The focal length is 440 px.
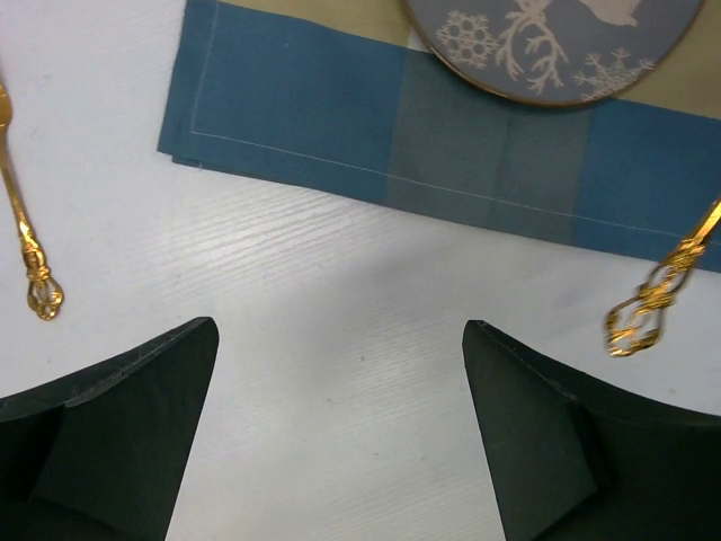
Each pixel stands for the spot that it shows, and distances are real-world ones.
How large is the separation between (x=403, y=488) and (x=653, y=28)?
367 millimetres

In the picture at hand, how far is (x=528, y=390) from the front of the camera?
9.4 cm

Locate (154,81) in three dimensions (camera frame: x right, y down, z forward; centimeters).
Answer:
(-14.1, -13.7, 30.5)

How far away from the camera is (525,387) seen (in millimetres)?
96

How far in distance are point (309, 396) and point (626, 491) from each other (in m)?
0.278

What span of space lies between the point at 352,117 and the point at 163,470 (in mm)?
257

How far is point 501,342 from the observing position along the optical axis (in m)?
0.117

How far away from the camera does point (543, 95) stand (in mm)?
293

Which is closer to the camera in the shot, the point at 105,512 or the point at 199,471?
the point at 105,512

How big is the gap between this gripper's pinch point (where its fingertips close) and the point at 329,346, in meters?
0.175

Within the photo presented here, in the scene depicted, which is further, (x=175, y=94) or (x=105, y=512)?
(x=175, y=94)

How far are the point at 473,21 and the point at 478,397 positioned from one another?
0.269m

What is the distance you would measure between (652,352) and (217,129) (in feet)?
1.162

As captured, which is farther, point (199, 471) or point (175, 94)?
point (199, 471)

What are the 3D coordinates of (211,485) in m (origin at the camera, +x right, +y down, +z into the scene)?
(-0.109, 0.156, 0.329)

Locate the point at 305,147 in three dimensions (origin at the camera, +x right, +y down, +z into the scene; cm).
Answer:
(-3.5, -9.1, 30.7)

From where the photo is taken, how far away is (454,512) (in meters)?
0.332

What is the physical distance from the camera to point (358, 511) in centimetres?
33.1

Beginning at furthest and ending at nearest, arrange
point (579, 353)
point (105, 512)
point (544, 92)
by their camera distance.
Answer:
point (579, 353), point (544, 92), point (105, 512)

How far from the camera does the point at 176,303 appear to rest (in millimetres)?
318

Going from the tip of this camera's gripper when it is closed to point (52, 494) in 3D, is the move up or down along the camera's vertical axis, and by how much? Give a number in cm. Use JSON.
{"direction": "down", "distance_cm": 1.8}

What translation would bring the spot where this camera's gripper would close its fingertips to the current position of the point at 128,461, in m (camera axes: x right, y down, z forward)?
(-0.043, 0.023, -0.055)

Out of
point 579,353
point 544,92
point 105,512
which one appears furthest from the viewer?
point 579,353

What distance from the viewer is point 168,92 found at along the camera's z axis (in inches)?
12.01

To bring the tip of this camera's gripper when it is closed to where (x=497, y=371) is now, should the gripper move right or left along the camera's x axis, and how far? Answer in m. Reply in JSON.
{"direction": "right", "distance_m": 0.043}

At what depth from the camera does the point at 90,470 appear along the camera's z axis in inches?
3.17
